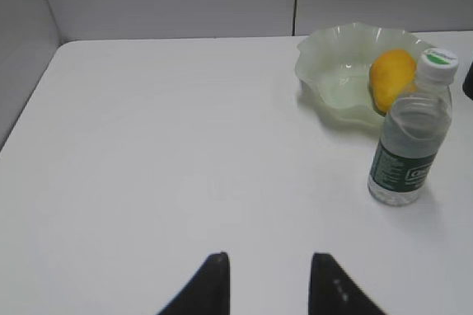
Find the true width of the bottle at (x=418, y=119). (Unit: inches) 2.2 inches.
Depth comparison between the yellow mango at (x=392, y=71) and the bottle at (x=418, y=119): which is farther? The yellow mango.
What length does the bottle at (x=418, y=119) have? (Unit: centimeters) 16.8 centimeters.
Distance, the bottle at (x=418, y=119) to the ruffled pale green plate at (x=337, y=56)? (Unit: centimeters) 28.3 centimeters.
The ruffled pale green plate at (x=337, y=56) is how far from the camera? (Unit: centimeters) 61.7 centimeters.
